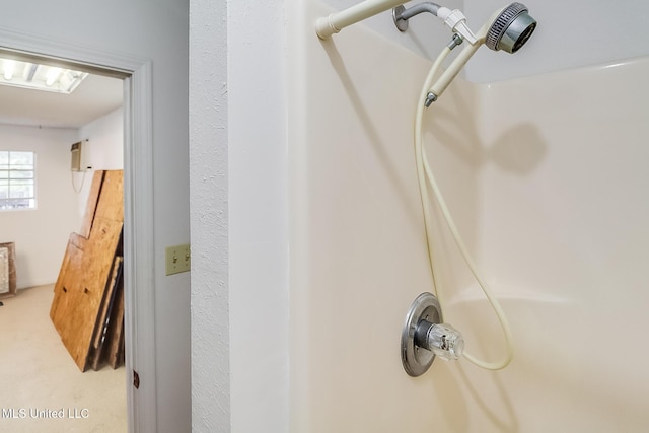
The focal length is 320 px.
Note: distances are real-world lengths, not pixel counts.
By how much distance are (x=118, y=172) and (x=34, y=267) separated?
2.60 m

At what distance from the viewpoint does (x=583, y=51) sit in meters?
0.94

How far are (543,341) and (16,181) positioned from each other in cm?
567

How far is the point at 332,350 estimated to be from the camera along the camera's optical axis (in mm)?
571

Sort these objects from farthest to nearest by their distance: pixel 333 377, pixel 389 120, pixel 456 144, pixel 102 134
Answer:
pixel 102 134 → pixel 456 144 → pixel 389 120 → pixel 333 377

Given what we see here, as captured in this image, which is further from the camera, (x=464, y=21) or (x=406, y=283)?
(x=406, y=283)

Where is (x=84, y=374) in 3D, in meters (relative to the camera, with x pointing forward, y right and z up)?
(2.37, -1.76, -1.16)

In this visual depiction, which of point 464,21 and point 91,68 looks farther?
point 91,68

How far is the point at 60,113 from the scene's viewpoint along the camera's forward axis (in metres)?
3.48

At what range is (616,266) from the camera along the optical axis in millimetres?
863

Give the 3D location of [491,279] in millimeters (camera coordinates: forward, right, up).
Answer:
(1074, 557, -210)

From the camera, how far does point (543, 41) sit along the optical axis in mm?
1007

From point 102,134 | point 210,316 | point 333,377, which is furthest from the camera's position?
point 102,134

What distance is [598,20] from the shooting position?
911mm

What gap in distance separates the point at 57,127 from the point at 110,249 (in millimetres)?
2941

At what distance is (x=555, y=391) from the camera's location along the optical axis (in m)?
0.89

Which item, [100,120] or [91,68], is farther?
[100,120]

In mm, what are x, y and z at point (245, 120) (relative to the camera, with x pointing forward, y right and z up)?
(464, -113, 139)

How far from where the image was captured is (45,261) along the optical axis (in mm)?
4312

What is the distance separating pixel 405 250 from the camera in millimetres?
741

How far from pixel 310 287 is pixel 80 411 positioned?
2349 millimetres

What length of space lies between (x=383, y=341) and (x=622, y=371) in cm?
66

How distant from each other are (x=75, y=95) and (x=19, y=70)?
1.65 feet
